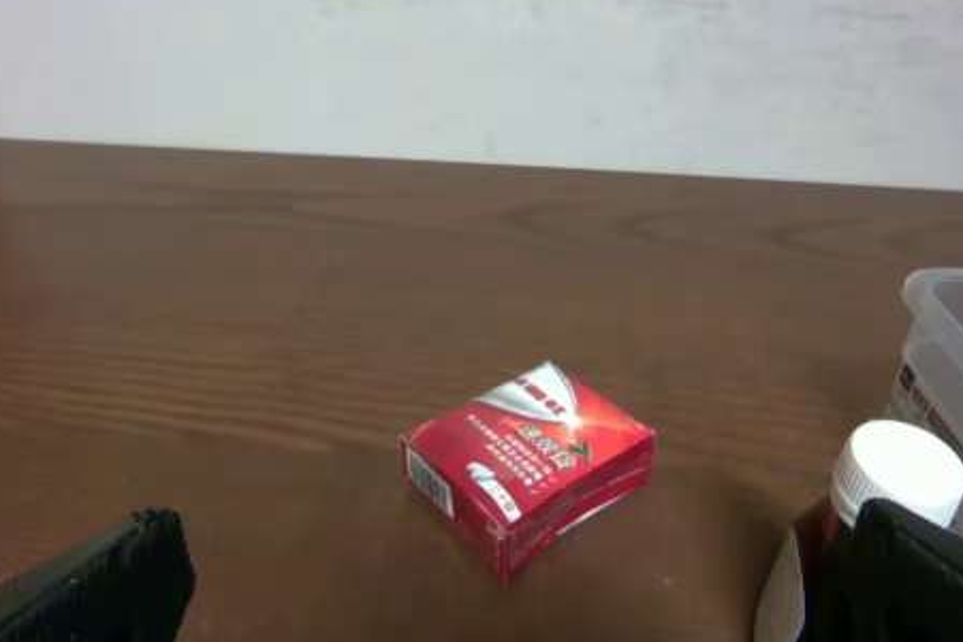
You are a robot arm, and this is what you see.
Q: To grasp the small red box, what opening width is needed?
1: 8.5 centimetres 2: 4.2 centimetres 3: 17.4 centimetres
A: 1: 8.5 centimetres
Q: From where this photo was taken, how far away is the small red box?
1: 28.0 centimetres 2: 18.5 centimetres
A: 1: 28.0 centimetres
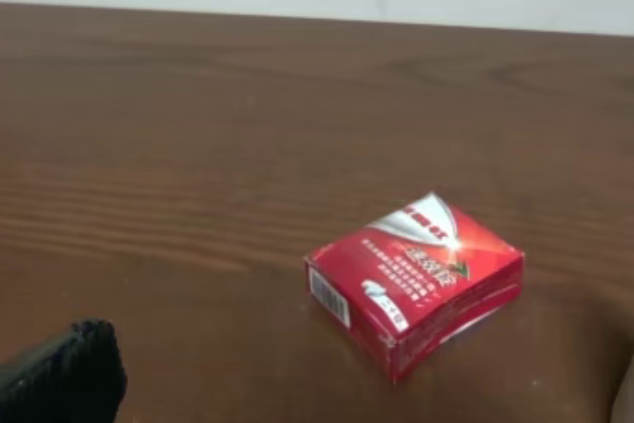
Q: From where this photo was taken, how far away is the small red box?
1: 16.6 centimetres 2: 28.0 centimetres 3: 79.7 centimetres 4: 47.2 centimetres
A: 2: 28.0 centimetres
